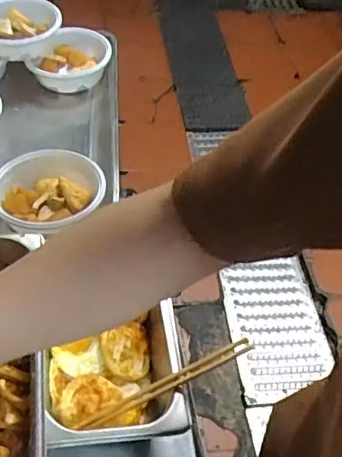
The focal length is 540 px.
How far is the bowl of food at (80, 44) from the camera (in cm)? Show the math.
Endpoints: (44, 87), (101, 33)
Real span ≈ 15.6 cm
Span in the image = √((101 − 44)² + (87 − 33)²) = 79 px
Distance = focal length × real span ÷ span in the image = 540 × 15.6 ÷ 79 = 106.6 cm
